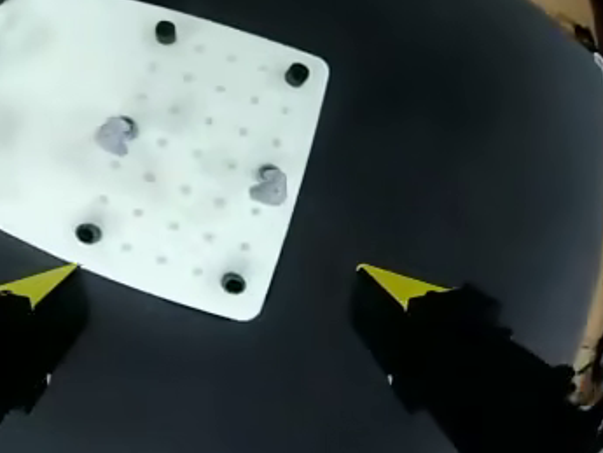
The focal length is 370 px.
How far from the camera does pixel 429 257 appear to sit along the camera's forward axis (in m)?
0.241

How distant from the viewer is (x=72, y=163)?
0.171 m

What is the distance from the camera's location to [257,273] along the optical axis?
0.204 metres

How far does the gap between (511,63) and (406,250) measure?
0.652 ft

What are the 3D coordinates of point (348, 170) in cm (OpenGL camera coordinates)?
(2.9, 3.3, -22.2)

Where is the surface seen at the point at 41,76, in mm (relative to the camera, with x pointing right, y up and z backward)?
(-150, 82, -163)

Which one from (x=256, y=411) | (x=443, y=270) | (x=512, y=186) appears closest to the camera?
(x=256, y=411)

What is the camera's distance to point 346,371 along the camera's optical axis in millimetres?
226

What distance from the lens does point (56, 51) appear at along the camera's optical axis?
0.165 meters

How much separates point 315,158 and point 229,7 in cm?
11.0

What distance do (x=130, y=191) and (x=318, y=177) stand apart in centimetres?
10.7

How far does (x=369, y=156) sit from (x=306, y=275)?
0.082 meters

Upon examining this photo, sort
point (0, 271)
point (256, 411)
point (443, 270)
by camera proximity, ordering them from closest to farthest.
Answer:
point (0, 271), point (256, 411), point (443, 270)

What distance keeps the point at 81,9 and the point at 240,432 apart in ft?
0.932

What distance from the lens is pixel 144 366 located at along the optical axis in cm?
19.0

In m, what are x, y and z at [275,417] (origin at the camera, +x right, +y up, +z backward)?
(-0.011, -0.123, -0.214)

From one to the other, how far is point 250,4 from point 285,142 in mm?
95

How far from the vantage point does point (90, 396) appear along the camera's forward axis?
181mm

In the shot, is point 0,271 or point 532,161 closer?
point 0,271

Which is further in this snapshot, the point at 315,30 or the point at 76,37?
the point at 315,30

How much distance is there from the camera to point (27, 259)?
6.63 inches

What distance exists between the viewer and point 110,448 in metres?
0.184

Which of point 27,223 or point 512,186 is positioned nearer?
point 27,223
